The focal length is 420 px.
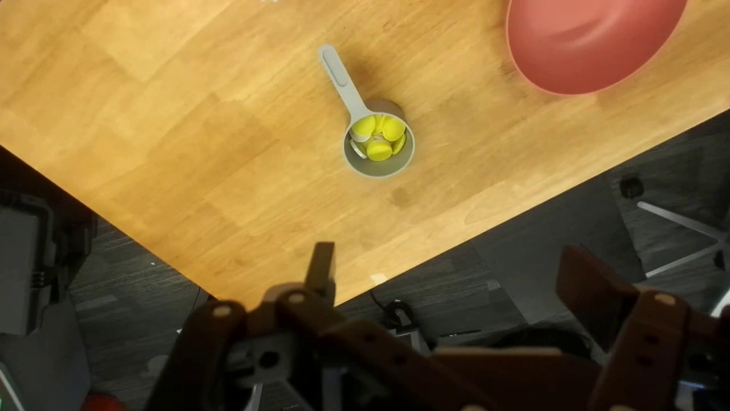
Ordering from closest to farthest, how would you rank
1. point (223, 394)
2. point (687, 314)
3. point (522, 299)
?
1. point (223, 394)
2. point (687, 314)
3. point (522, 299)

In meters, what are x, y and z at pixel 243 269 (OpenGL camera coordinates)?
(-0.203, -0.102, -0.689)

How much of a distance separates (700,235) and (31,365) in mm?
2511

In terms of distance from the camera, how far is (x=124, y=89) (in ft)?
1.656

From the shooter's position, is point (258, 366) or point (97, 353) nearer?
point (258, 366)

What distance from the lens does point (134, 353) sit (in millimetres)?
2067

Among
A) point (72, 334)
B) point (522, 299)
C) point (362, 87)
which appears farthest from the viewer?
point (72, 334)

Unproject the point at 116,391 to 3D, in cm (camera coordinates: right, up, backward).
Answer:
(-135.9, -99.3, -227.0)

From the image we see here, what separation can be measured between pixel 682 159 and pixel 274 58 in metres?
1.483

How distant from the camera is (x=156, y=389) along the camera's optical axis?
0.271 feet

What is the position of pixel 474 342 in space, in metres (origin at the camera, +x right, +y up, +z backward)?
(0.505, -0.637, -1.977)

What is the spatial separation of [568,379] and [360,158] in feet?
1.470

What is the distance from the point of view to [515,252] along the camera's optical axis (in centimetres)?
101.4

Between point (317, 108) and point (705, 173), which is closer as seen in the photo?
point (317, 108)

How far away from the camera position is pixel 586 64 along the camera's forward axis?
46.4 centimetres

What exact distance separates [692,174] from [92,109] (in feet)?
5.647

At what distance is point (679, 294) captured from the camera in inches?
69.05

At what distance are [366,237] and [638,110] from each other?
15.79 inches

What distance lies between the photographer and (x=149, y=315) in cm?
190.4

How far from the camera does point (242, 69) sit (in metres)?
0.492

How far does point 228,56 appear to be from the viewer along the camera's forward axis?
483 mm

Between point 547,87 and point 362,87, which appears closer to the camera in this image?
point 547,87

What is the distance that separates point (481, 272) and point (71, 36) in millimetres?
1545
